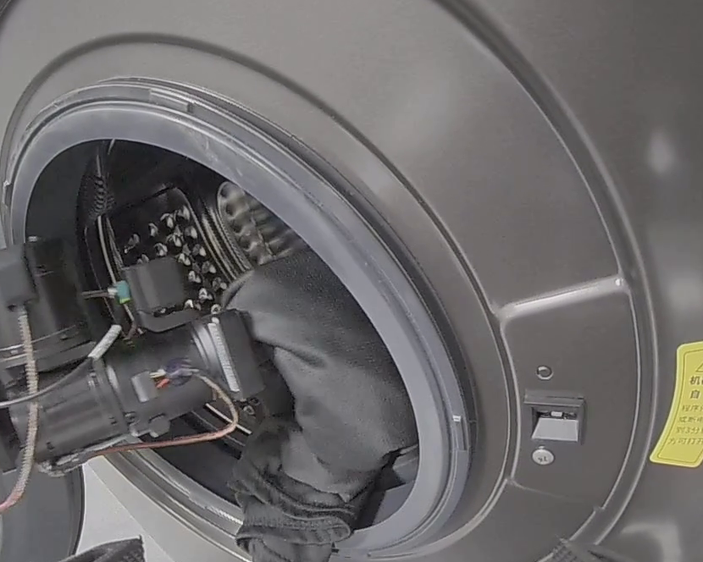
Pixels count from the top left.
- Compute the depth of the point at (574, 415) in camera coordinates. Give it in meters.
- 0.144 m
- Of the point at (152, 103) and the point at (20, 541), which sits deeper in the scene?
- the point at (20, 541)
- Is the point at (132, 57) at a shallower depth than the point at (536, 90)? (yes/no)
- no
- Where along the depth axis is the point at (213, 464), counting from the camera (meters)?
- 0.361 m
